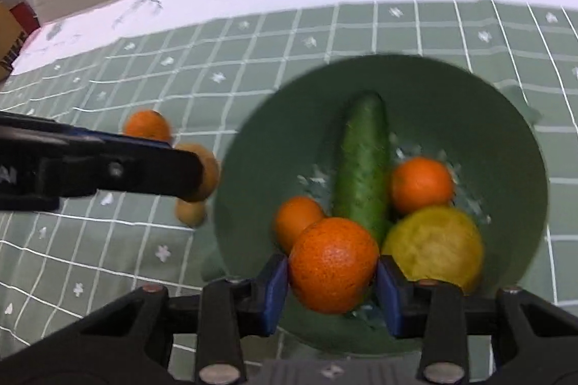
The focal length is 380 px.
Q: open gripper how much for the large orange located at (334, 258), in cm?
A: 3.1
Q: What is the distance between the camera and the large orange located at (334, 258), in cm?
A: 13.6
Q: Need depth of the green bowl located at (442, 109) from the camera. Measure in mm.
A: 261
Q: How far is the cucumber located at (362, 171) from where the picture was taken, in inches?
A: 9.5
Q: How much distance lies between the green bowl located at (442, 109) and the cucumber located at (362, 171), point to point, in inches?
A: 3.0
